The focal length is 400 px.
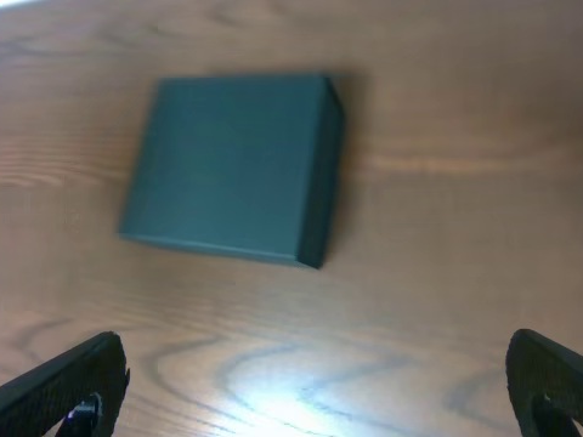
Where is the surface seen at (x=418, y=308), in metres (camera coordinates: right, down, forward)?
(0.121, 0.086, 0.369)

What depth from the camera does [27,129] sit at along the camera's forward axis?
2.070ft

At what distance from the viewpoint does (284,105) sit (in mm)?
378

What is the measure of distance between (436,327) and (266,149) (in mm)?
230

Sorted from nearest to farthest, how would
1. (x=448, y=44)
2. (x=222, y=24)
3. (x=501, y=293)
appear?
(x=501, y=293) < (x=448, y=44) < (x=222, y=24)

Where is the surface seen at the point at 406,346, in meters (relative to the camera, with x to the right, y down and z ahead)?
(0.108, 0.120, 0.365)

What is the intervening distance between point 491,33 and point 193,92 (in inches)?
12.71

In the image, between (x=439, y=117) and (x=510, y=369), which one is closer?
(x=510, y=369)

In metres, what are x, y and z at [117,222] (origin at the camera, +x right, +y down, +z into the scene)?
(-0.226, 0.005, 0.523)

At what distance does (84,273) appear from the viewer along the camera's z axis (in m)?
0.522

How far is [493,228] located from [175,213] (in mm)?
307

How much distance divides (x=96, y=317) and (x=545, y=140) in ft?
1.776

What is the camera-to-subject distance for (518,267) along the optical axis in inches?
13.66

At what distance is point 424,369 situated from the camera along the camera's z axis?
1.166 feet

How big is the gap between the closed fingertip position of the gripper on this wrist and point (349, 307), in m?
0.308

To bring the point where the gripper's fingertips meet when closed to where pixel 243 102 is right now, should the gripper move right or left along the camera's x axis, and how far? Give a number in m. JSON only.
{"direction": "left", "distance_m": 0.052}

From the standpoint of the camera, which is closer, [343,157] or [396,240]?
[396,240]

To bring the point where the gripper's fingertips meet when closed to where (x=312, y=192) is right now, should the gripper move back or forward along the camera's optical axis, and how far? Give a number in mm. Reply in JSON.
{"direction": "forward", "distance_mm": 270}

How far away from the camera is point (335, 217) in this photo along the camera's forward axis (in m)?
0.420

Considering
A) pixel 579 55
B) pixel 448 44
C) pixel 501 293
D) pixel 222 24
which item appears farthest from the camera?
pixel 222 24

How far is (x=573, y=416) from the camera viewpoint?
0.070 m

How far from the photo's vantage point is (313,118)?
36.4 cm

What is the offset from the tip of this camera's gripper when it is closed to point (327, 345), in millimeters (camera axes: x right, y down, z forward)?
(32, 92, 297)

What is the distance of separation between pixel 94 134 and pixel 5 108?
0.214 metres

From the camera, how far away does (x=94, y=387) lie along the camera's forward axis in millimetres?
84

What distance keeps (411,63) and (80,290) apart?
1.610ft

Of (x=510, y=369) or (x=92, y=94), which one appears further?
(x=92, y=94)
